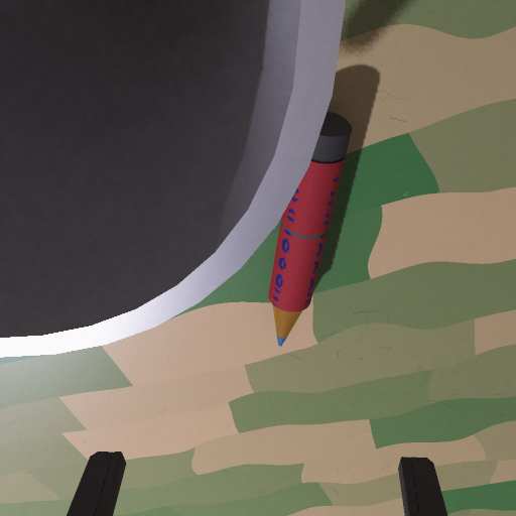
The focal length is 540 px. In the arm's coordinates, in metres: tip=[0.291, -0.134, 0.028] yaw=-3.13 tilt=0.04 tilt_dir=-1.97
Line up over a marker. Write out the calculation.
Marker: pixel (307, 227)
Where the gripper would land: (270, 252)
Offset right in the picture ≈ 0.012 m
Offset up in the picture ≈ 0.022 m
Picture right, in the arm's axes = (cos(yaw), sin(yaw)) = (cos(-3.13), sin(-3.13)) = (-1.000, -0.012)
Picture up, in the arm's axes = (-sin(yaw), cos(yaw)) = (0.012, -1.000)
Move = offset right * picture right + offset up * picture up = 0.012 * (-1.000, -0.012) + 0.022 * (0.012, -1.000) = (-0.012, -0.022) m
New position = tip + move = (0.291, -0.134) + (-0.012, -0.022) = (0.279, -0.156) m
Length of the move = sqrt((-0.012)^2 + (-0.022)^2) = 0.025 m
Lined up already (within 0.02 m)? 0.025 >= 0.02, so no
